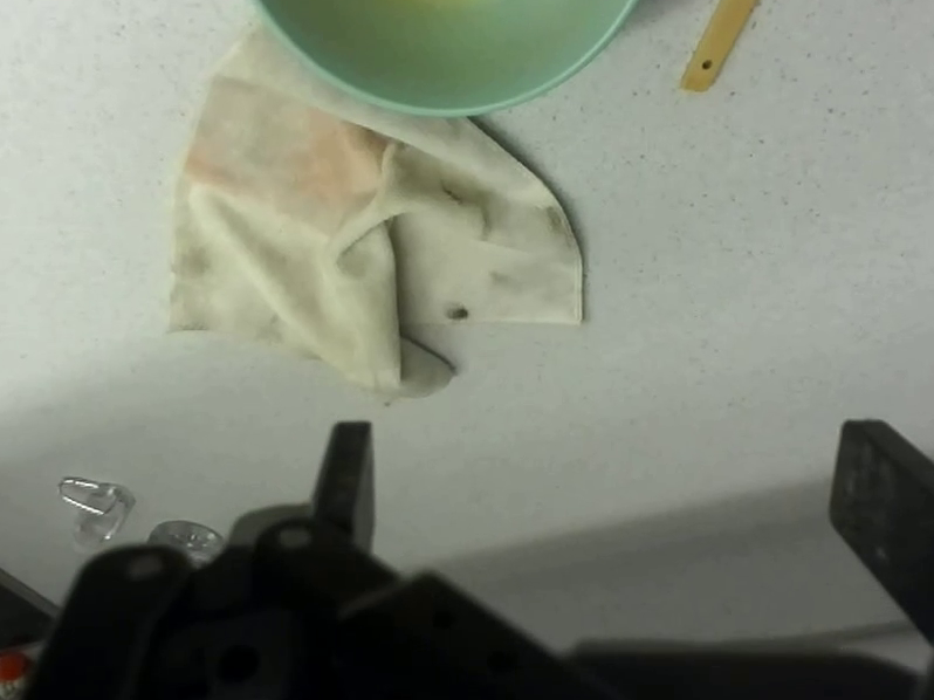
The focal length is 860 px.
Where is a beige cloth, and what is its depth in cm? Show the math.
Position in the image: (370, 225)
Opposite edges: (184, 170), (581, 292)
Size in pixels = sqrt((581 - 184)^2 + (292 - 170)^2) = 415 px
Actual size ≈ 25.9 cm
Distance from the camera = focal length * actual size / size in pixels = 860 * 25.9 / 415 = 53.7 cm
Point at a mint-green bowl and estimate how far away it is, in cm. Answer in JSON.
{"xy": [454, 49], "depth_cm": 40.1}
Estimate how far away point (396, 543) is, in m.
0.787
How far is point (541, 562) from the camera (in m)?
0.760
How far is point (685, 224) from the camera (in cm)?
51.8
